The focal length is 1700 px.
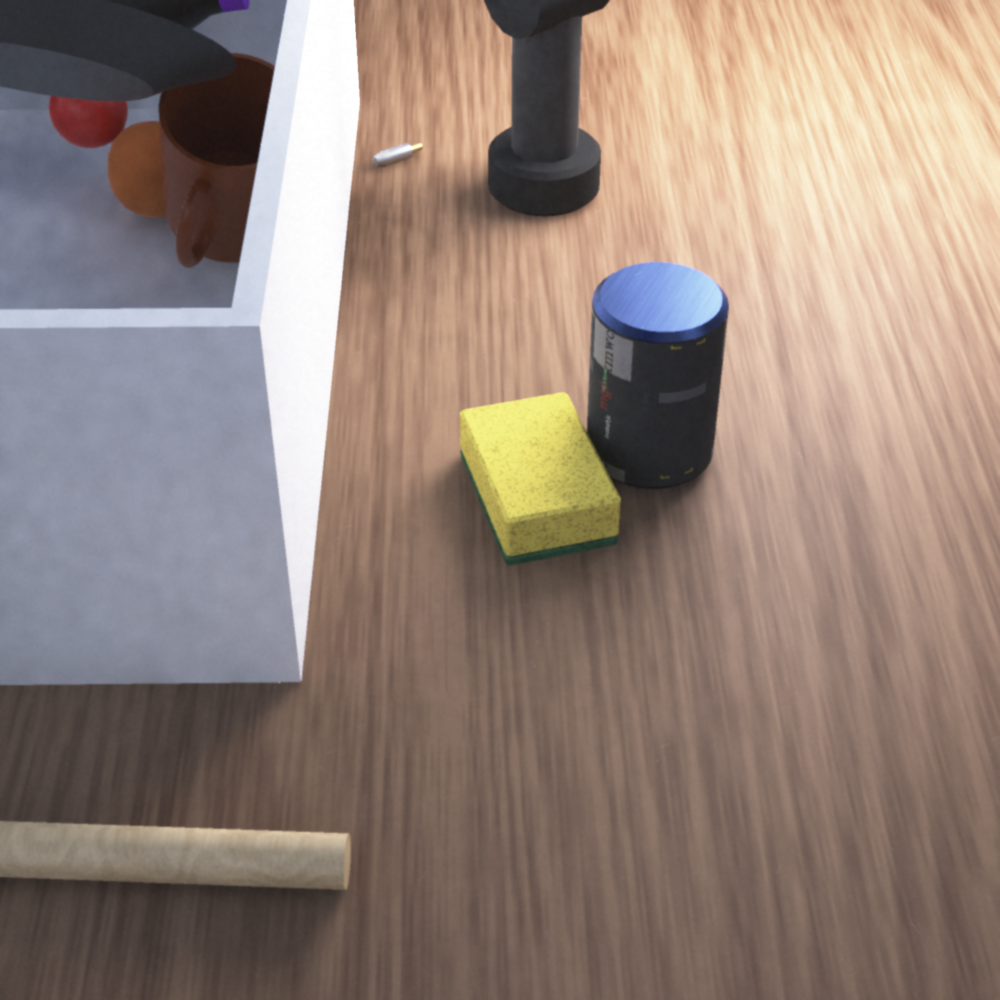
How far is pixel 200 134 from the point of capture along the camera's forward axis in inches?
44.17

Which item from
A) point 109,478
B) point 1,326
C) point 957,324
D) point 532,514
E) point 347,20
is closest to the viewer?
point 1,326

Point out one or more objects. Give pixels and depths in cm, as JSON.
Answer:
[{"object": "can", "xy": [656, 373], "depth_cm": 91.0}, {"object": "mug", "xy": [219, 138], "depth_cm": 113.5}]

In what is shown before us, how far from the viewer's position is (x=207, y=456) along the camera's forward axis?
0.76 m

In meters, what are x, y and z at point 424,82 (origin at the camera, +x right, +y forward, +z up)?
(-0.059, 1.332, 0.327)

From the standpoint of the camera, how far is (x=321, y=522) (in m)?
0.95

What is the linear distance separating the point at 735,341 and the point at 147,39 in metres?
0.41

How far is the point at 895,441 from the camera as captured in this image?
1001mm

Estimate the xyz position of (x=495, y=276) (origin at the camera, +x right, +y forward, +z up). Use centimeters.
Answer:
(-0.3, 113.0, 14.8)

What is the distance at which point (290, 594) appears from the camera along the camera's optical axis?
0.82m

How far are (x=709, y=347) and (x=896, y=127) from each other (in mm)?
458

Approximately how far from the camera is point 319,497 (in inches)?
37.95

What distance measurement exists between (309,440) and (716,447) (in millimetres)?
244

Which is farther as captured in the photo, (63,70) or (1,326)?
(63,70)

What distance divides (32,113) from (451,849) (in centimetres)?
75.7

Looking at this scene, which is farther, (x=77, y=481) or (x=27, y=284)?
(x=27, y=284)

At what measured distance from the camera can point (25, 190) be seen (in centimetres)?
120.6

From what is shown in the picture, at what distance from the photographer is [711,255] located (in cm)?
114.9
